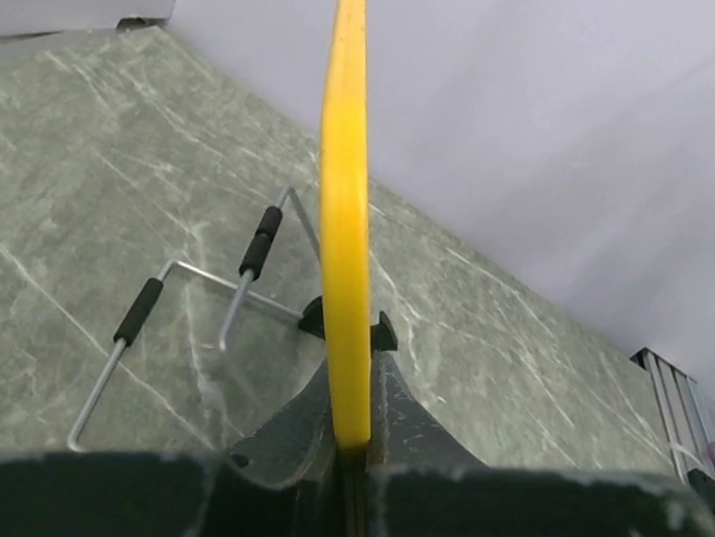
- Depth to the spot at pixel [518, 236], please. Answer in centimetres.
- Approx. 66.4cm.
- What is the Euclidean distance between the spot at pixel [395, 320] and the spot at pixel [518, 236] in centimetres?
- Approx. 26.7cm.
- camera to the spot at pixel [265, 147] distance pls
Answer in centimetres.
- Approx. 55.7cm.
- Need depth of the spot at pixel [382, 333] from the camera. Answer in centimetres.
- Approx. 40.8cm.
